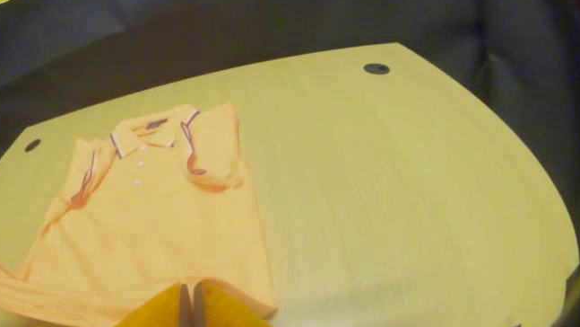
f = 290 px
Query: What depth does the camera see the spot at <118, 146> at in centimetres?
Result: 43
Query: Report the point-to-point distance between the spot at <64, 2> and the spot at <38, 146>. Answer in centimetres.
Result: 43
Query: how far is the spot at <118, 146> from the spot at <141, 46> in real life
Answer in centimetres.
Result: 33
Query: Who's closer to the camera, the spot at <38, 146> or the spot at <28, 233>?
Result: spot at <28, 233>
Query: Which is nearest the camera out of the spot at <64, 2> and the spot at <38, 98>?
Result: spot at <64, 2>
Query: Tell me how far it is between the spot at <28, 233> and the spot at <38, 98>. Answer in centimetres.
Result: 57
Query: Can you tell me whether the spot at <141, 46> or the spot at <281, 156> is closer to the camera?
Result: spot at <281, 156>
